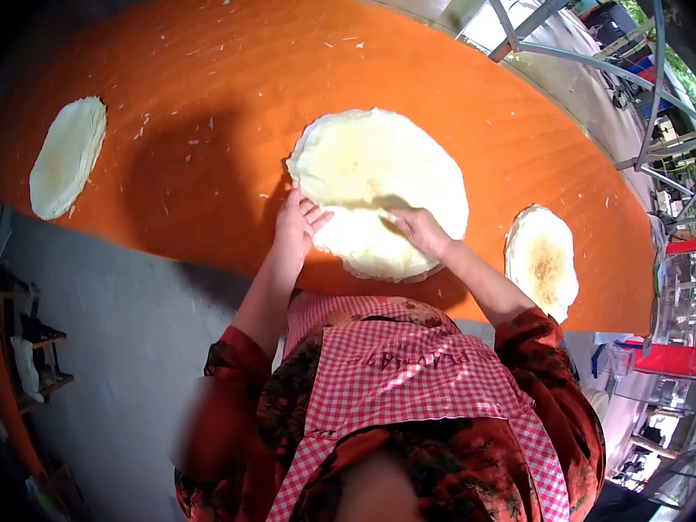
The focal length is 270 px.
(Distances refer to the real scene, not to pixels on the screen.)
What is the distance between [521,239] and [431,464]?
0.704 metres

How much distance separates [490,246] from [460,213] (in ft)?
0.470

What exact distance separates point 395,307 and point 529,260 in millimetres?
526

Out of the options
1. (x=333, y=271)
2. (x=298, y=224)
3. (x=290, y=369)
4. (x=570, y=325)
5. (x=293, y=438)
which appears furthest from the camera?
(x=570, y=325)

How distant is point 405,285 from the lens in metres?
0.602

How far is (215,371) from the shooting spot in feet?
1.016

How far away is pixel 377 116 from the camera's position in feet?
1.889

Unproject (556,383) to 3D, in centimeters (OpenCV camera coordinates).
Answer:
(24.2, 14.4, 21.7)

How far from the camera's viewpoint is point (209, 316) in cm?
120.8

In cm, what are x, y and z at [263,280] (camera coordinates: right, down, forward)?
(-12.8, 2.9, 38.7)

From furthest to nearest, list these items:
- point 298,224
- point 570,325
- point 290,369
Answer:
1. point 570,325
2. point 298,224
3. point 290,369

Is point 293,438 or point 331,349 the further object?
point 331,349

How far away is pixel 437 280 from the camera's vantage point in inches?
24.44

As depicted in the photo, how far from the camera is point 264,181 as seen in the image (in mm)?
537

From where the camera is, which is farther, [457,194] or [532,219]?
[532,219]

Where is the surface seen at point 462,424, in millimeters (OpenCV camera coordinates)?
(94, 137, 177)

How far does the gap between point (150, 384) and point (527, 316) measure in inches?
76.64

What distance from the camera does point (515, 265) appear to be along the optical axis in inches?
25.62

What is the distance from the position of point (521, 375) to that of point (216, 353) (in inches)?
15.62

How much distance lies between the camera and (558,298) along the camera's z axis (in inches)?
27.59

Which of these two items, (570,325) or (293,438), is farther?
(570,325)

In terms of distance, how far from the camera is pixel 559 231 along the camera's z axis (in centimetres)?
71.1

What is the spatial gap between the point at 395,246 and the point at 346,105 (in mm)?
372
